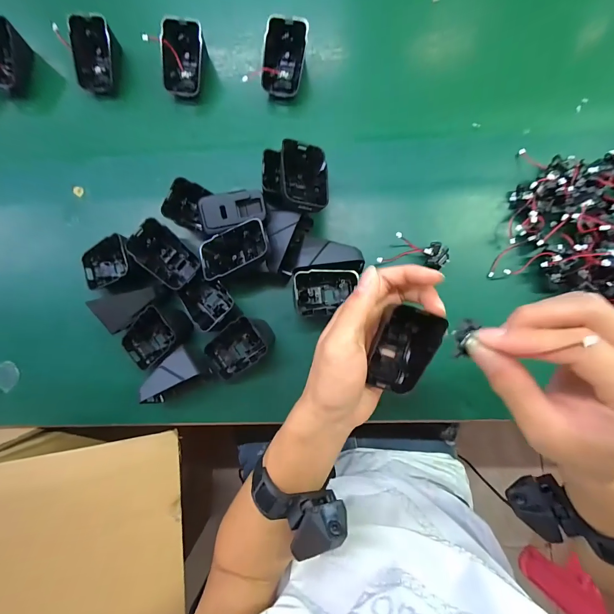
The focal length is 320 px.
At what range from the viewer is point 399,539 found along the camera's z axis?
0.306 meters

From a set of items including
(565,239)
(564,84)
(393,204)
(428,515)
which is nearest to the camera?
(565,239)

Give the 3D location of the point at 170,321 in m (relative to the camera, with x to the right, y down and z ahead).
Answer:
(-0.135, 0.015, 0.314)

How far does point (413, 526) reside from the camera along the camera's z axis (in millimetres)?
333

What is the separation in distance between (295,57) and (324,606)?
0.551 metres

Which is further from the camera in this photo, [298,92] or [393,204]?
[393,204]

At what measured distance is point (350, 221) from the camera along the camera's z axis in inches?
50.27

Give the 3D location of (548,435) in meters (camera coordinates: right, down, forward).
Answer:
(0.135, 0.072, 0.177)

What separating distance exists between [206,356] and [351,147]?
3.640ft

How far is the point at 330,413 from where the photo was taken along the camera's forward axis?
0.229 meters

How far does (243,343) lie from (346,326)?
6.24 inches

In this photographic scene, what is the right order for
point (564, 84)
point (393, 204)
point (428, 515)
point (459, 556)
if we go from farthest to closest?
1. point (393, 204)
2. point (564, 84)
3. point (428, 515)
4. point (459, 556)

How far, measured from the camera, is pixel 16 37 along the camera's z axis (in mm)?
352

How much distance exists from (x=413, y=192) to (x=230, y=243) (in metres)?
1.110

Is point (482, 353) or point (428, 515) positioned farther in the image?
point (428, 515)

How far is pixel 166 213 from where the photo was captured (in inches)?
12.16

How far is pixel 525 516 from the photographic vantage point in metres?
0.268

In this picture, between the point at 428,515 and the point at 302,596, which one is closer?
the point at 302,596

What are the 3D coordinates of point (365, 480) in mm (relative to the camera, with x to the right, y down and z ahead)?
(69, 206, 377)

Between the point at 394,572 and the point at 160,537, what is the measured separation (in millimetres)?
229

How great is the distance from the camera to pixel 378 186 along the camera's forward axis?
4.157ft

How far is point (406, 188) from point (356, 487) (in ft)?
3.724

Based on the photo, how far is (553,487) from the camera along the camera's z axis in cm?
27.2
